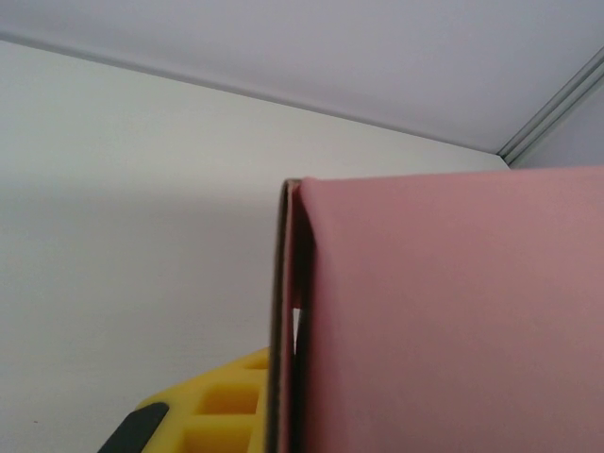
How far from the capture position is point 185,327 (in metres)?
0.28

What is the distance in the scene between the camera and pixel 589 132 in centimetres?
67.6

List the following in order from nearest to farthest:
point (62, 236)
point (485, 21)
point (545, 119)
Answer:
point (62, 236), point (485, 21), point (545, 119)

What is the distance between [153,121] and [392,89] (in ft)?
1.32

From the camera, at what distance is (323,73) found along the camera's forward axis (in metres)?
0.57

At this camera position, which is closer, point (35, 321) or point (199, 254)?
point (35, 321)

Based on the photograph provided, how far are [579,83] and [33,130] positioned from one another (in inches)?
33.84

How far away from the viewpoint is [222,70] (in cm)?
51.7

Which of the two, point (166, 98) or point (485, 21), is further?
point (485, 21)

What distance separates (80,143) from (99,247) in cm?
12.0

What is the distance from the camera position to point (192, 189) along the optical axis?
0.36 metres

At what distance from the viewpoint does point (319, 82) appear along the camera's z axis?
577 mm

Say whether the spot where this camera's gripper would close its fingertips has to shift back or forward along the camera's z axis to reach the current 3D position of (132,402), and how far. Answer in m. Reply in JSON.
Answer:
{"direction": "forward", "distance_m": 0.138}

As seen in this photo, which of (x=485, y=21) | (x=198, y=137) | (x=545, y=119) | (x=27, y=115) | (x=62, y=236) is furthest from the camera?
(x=545, y=119)

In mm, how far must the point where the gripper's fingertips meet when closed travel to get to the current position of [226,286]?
227

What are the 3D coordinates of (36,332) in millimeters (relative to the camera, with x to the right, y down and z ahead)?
(-168, 68, 234)

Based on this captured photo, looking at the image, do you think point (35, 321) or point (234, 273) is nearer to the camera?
point (35, 321)

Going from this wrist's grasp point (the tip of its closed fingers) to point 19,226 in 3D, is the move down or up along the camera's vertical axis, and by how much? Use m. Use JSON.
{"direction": "up", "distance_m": 0.035}

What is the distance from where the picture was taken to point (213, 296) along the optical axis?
30.0 cm

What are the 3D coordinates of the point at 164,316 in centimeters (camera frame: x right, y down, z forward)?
(-10.0, 6.7, 27.4)

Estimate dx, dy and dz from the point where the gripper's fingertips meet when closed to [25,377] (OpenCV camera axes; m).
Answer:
(-0.165, 0.055, 0.125)

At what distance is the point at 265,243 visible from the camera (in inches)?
14.07

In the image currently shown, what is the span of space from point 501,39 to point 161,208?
1.925 feet

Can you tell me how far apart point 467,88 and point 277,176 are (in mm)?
442

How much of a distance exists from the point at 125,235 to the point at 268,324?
5.44 inches

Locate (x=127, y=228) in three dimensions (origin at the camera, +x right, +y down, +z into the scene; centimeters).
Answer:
(-14.3, 0.2, 30.7)

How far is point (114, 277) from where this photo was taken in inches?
10.92
